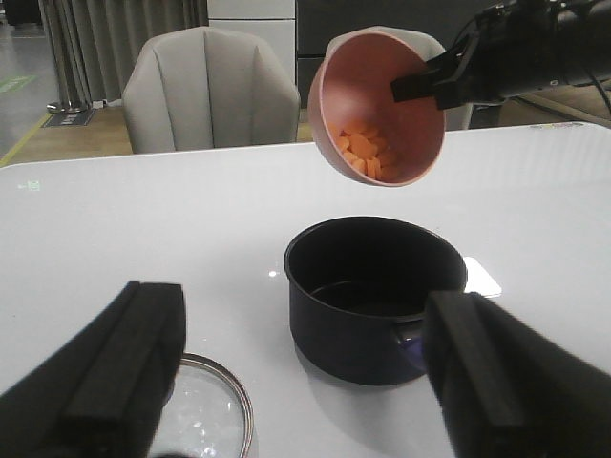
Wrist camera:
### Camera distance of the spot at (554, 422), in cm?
7.2

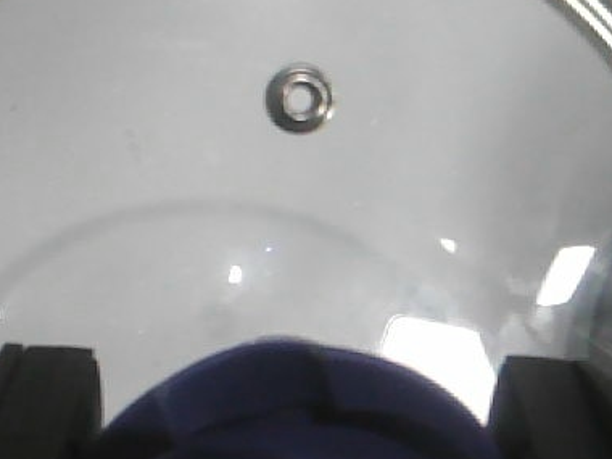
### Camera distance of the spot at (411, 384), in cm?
9.5

